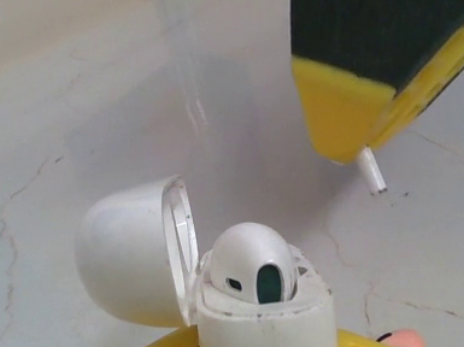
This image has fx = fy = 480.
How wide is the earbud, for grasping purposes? 1.3 cm
